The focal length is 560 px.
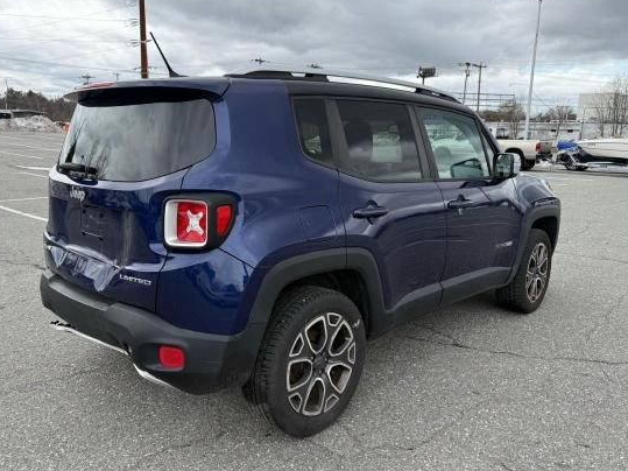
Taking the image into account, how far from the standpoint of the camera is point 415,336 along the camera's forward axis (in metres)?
4.14

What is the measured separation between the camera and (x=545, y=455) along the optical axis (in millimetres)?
2667

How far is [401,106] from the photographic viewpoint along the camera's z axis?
3421mm

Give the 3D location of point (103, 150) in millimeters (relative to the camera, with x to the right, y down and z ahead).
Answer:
(-1076, -431, 2829)

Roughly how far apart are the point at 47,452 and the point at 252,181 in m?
1.60

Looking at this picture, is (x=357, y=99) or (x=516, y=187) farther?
(x=516, y=187)

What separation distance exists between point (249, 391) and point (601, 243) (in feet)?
22.4

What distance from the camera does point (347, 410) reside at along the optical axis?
3049 millimetres

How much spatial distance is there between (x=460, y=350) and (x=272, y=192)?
2104 mm

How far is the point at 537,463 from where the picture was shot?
260 cm

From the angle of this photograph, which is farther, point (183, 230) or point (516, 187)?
point (516, 187)

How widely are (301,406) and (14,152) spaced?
2281 centimetres

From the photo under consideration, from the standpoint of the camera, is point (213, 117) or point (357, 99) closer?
point (213, 117)

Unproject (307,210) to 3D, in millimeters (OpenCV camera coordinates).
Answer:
(-33, -118, 2635)

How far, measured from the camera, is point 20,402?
119 inches

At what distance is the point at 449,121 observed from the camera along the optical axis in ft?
12.6

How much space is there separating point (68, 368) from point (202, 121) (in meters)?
1.93

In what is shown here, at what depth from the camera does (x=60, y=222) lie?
121 inches

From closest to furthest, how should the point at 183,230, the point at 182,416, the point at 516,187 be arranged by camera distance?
the point at 183,230 → the point at 182,416 → the point at 516,187

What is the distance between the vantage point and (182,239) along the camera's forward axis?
238cm

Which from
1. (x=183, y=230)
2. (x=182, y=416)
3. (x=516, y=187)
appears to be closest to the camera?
(x=183, y=230)

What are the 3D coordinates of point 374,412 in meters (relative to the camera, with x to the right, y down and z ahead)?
(0.33, 0.97, 3.04)

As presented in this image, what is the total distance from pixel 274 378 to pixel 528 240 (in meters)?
2.85
